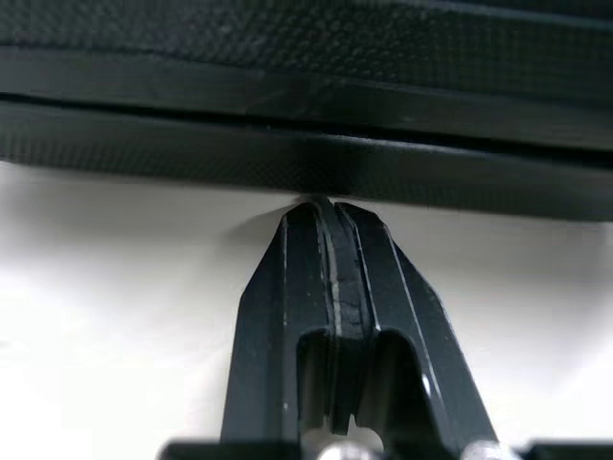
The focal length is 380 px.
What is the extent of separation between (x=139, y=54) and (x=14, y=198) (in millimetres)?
59

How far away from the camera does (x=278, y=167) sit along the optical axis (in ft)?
0.256

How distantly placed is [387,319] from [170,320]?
5.1 cm

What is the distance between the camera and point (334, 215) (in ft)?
0.238

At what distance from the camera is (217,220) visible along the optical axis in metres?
0.093

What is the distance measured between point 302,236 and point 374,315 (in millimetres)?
20

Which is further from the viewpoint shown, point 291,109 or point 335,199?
point 335,199

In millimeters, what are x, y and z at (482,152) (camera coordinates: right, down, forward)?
(31, -14, 67)

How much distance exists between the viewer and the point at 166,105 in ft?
0.198

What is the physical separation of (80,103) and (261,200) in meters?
0.045

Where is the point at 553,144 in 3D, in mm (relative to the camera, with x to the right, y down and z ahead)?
(42, -14, 63)

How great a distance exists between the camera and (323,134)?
0.218 feet

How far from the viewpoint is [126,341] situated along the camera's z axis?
0.268 ft

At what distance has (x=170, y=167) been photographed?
0.082 meters

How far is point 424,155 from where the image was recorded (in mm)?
70

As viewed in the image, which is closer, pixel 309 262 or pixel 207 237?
pixel 309 262

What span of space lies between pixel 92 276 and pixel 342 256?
0.194 ft

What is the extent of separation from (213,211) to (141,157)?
22 mm

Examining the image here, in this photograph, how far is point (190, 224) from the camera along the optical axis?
91mm

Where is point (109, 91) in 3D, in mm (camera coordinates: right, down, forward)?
(-31, -22, 59)

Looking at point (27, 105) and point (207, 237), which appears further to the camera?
point (207, 237)
